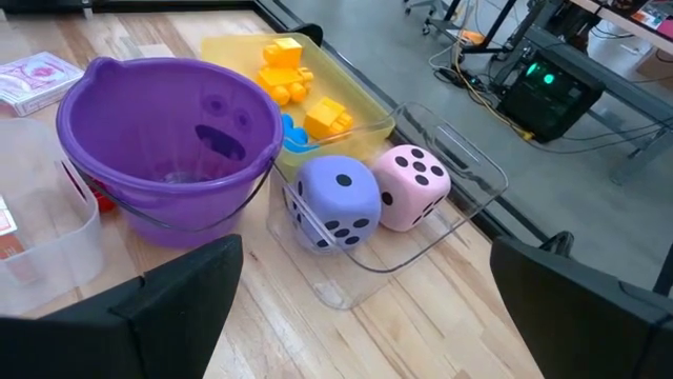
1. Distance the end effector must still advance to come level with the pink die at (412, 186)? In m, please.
I'd say 0.268 m.
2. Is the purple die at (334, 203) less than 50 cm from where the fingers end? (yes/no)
yes
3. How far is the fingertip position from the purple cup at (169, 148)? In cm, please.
roughly 33.0 cm
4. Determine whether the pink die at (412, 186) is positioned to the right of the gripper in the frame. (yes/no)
yes
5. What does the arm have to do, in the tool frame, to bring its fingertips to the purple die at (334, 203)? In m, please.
It's 0.013 m to the left, 0.073 m down and 0.211 m forward.
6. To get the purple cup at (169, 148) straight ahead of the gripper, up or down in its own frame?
To aim directly at the purple cup at (169, 148), the end effector must shift, in its own frame, down.
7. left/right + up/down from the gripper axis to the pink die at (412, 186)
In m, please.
To line the gripper up with the pink die at (412, 186) in its own frame, it should move 0.075 m to the right and 0.076 m down.
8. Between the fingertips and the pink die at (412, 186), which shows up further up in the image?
The pink die at (412, 186) is further up in the image.
